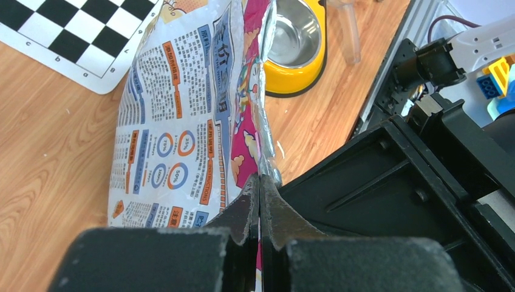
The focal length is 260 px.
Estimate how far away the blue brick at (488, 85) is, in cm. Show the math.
Real size ~ 6.5 cm
Edge pixels: (483, 76), (495, 97)
Size in pixels = sqrt((495 - 483)**2 + (97 - 76)**2) = 24 px
Depth = focal length * real size / size in pixels = 260 * 6.5 / 24 = 70.4 cm
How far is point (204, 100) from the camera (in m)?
0.212
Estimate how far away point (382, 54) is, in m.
0.591
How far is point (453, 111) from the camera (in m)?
0.112
